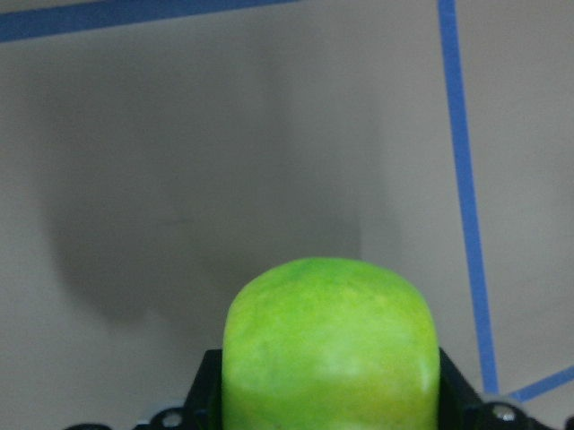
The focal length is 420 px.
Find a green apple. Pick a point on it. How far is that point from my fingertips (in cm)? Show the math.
Where the fingertips would meet: at (321, 365), depth: about 16.0 cm
Green apple: at (332, 344), depth: about 12.5 cm
Ahead = object depth - fingertip depth = 12.5 - 16.0 = -3.5 cm
Right of the fingertips: about 0.0 cm
Down from the fingertips: about -1.9 cm
Total distance = sqrt(ahead^2 + right^2 + down^2) = sqrt((-3.5)^2 + 0.0^2 + (-1.9)^2) = 4.0 cm
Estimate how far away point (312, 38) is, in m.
0.184
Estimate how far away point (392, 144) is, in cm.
20.2
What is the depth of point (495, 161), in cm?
22.1
